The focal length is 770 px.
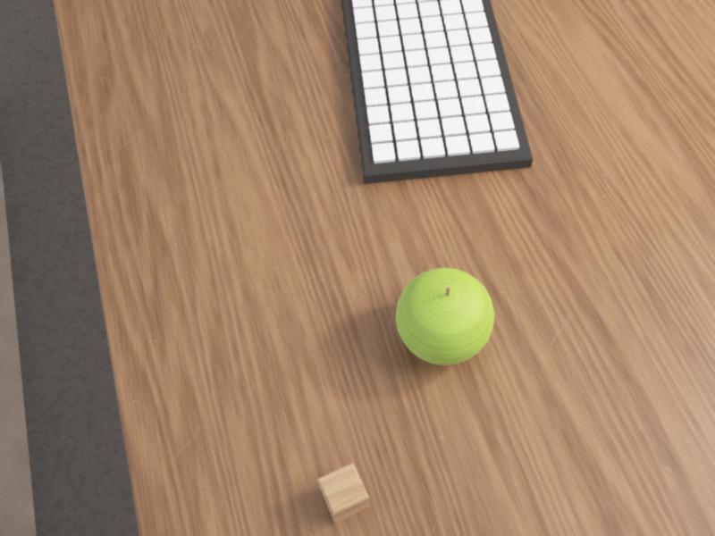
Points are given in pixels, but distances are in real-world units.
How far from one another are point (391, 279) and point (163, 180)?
0.200 metres

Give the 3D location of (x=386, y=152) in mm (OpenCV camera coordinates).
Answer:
(22, -88, 592)

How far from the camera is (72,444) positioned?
1148 millimetres

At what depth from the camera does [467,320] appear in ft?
1.563

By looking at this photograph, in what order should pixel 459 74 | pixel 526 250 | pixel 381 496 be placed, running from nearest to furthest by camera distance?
1. pixel 381 496
2. pixel 526 250
3. pixel 459 74

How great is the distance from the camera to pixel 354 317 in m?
0.540

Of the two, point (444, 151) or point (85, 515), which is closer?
point (444, 151)

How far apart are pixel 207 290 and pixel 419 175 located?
7.16 inches

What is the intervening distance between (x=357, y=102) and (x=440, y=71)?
7.4cm

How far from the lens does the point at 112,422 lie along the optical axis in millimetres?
1163

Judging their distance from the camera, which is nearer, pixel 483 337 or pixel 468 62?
pixel 483 337

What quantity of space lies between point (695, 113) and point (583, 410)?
278 mm

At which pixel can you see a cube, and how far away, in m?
[344,492], 0.455 m

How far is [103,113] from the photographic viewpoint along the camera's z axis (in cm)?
64.6

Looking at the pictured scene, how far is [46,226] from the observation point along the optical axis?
4.433ft

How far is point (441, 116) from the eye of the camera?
60.9cm

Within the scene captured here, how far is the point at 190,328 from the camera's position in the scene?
1.774ft

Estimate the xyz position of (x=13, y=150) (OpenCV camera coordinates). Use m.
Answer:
(-0.640, -0.219, 1.442)
